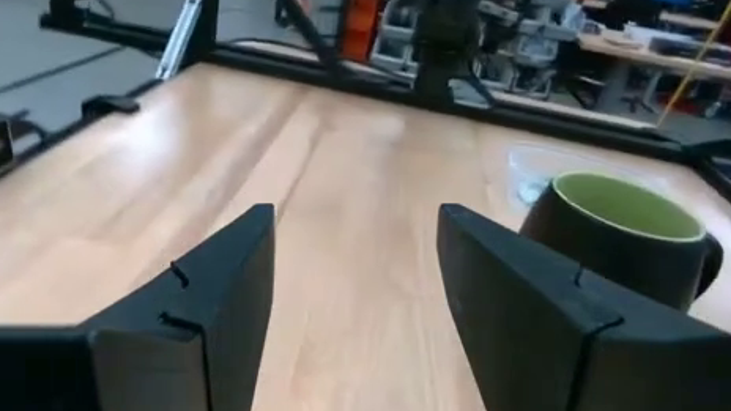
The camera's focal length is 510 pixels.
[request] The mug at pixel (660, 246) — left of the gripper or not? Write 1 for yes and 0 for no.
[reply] 0
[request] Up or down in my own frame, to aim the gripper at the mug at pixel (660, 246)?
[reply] down
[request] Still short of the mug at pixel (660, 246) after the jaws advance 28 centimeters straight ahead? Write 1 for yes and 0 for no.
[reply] 0
